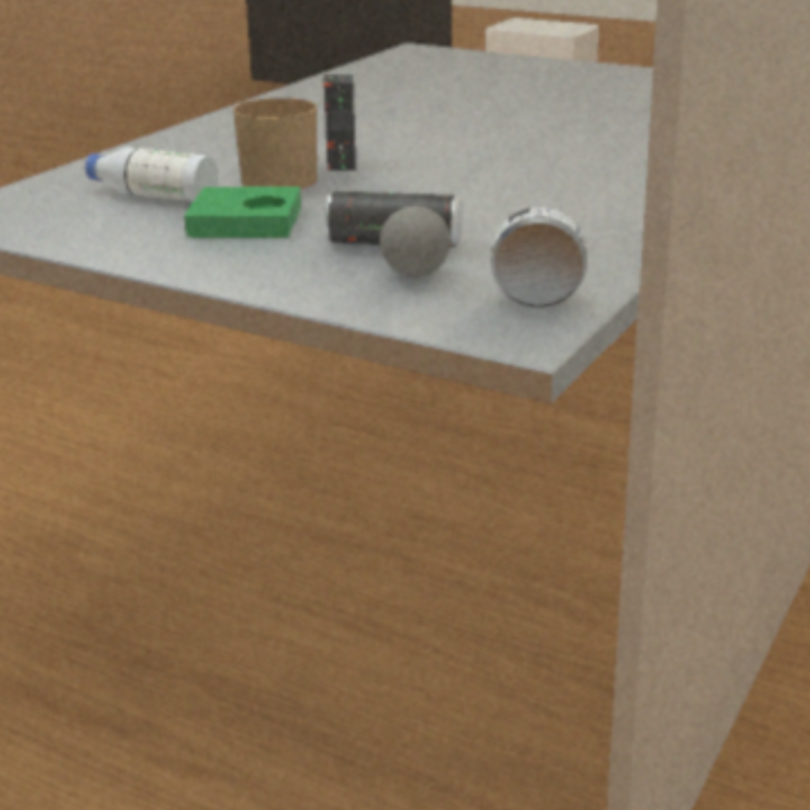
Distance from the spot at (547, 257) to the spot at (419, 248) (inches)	5
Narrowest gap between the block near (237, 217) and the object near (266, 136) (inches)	2
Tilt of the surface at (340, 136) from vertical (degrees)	0
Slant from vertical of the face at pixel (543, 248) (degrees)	0
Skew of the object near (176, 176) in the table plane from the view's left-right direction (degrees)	23
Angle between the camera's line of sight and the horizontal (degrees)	27
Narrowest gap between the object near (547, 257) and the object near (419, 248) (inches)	2
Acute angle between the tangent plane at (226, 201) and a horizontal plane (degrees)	0
